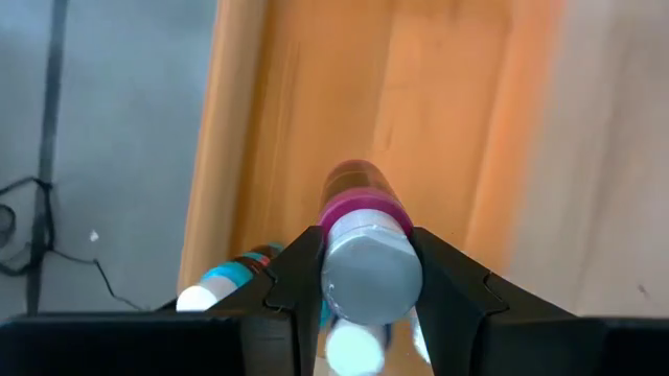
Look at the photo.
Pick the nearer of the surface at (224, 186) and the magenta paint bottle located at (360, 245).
Closer: the magenta paint bottle located at (360, 245)
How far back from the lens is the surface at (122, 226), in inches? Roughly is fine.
Its depth is about 52 inches.
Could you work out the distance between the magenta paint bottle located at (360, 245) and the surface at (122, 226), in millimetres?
It comes to 1509 millimetres.
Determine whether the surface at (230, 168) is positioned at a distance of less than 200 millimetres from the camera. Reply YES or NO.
NO
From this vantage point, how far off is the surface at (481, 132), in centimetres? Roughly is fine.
23 centimetres, roughly.
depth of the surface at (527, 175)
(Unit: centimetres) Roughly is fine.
It's about 23 centimetres away.
